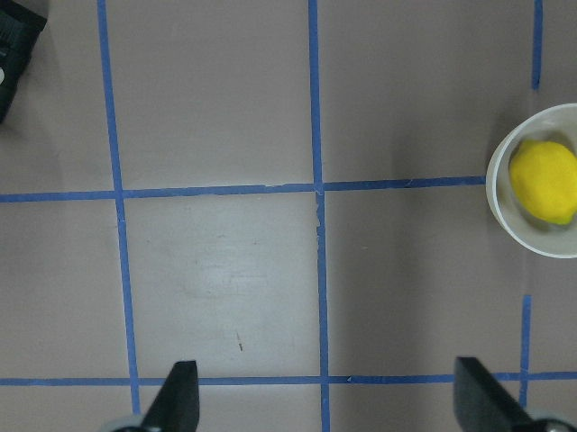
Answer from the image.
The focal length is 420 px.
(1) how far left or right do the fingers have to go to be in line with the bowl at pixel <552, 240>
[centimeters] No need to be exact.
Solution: Right 27 centimeters.
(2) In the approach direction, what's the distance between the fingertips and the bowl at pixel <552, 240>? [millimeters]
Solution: About 291 millimeters.
